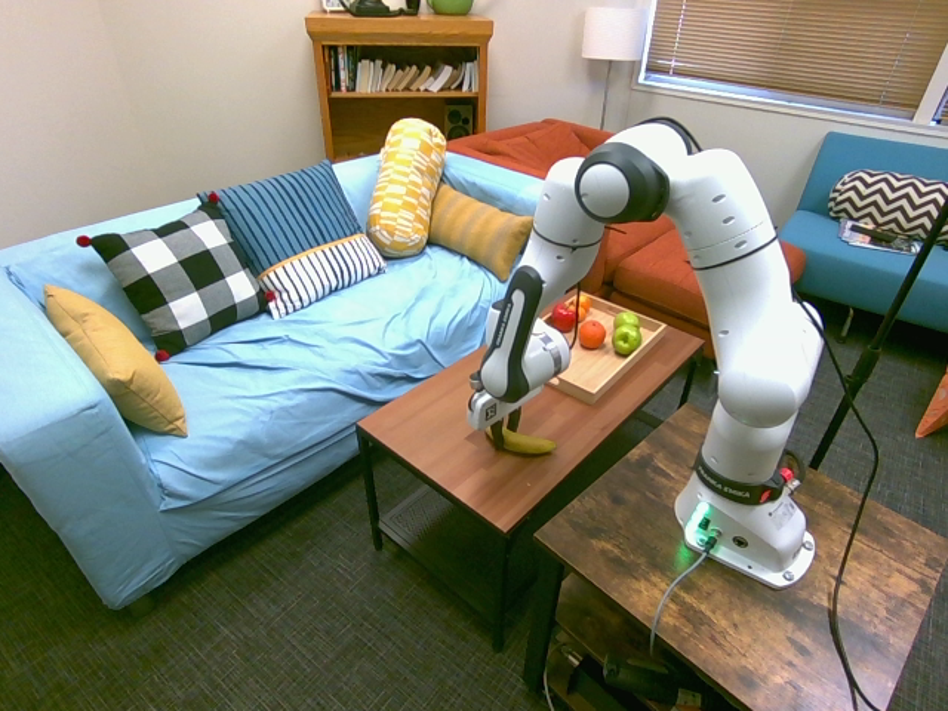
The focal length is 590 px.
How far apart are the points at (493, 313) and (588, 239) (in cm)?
25.4
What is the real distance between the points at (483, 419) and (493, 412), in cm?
3.0
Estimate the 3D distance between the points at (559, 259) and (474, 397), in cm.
35.1
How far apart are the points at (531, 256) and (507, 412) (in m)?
0.388
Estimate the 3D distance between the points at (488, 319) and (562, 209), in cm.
28.8
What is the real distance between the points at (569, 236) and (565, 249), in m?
0.022
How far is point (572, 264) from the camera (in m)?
0.919
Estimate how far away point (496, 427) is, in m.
1.223
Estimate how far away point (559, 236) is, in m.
0.903
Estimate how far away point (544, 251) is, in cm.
92.5
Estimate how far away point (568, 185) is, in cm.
86.5
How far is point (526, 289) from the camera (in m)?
0.939
